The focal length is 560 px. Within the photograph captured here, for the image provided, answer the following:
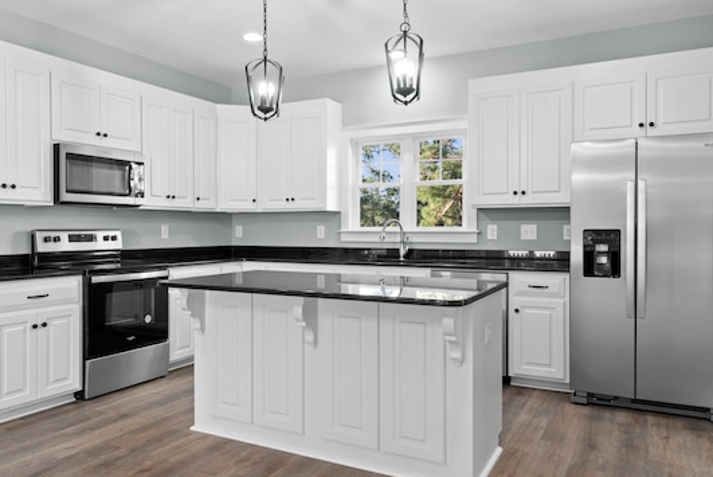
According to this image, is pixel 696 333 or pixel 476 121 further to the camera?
pixel 476 121

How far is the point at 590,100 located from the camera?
4164 mm

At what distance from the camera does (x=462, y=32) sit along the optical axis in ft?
14.5

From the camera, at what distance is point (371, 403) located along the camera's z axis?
2.71 meters

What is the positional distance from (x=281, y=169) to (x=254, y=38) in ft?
4.36

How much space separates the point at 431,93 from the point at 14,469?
416 cm

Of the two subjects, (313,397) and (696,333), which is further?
(696,333)

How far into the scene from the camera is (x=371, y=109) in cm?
533

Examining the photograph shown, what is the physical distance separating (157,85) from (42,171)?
1.68 meters

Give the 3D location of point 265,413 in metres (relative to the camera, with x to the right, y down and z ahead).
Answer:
(-0.49, 0.94, 2.99)

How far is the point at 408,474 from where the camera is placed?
2617 mm

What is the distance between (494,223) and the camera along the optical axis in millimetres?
4810

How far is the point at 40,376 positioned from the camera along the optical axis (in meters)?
3.47

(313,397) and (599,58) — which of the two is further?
(599,58)

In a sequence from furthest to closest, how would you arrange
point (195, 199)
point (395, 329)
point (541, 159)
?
point (195, 199) > point (541, 159) > point (395, 329)

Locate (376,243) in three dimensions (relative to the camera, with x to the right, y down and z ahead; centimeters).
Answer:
(19, 5, 537)

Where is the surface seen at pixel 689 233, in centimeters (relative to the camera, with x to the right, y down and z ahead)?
(207, -3, 354)

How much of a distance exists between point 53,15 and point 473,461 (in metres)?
4.02

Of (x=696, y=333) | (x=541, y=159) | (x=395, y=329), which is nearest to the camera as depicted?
(x=395, y=329)

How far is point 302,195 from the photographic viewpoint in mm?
5327

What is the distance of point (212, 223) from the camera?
5847 mm

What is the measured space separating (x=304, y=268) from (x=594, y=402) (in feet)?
8.56

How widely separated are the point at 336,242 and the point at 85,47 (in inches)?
110
